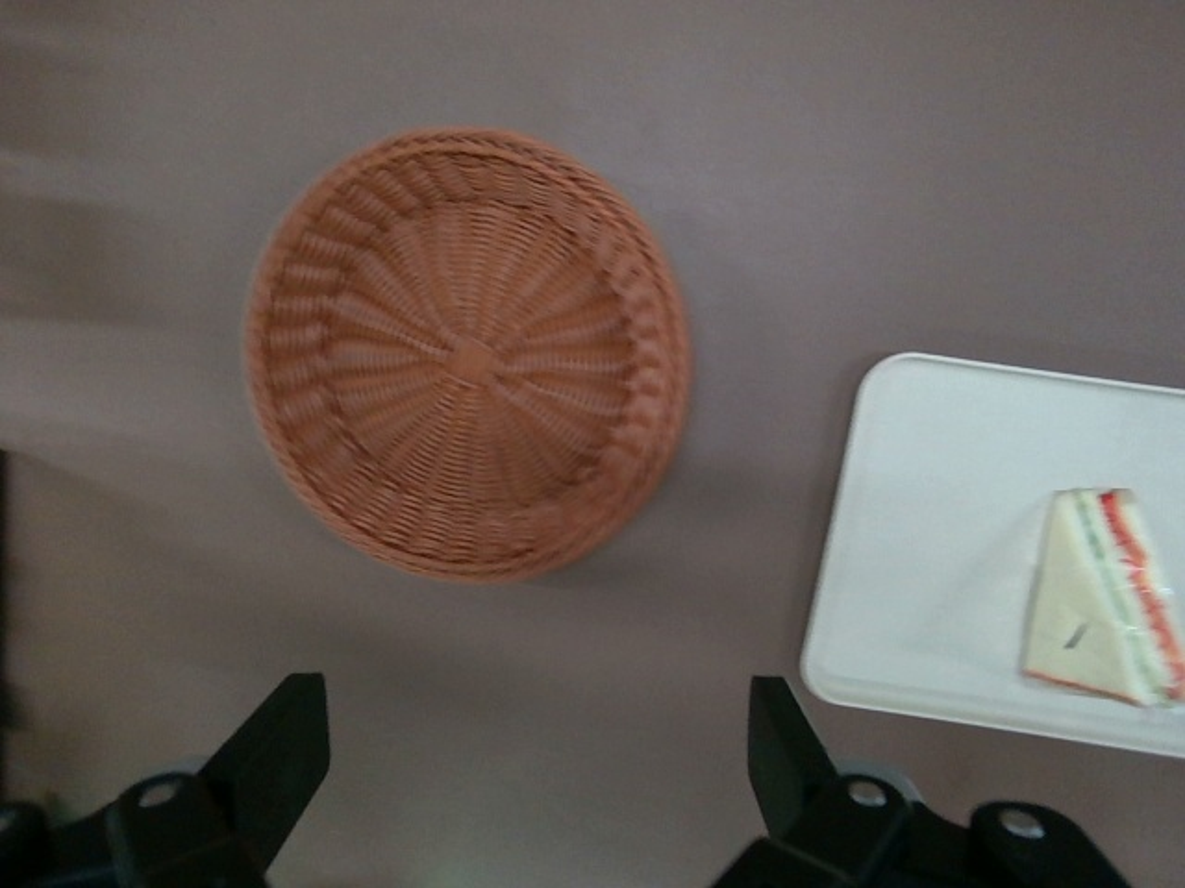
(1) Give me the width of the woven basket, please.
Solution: 11.3 inches.
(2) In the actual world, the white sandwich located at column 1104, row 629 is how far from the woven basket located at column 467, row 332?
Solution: 18.2 inches.
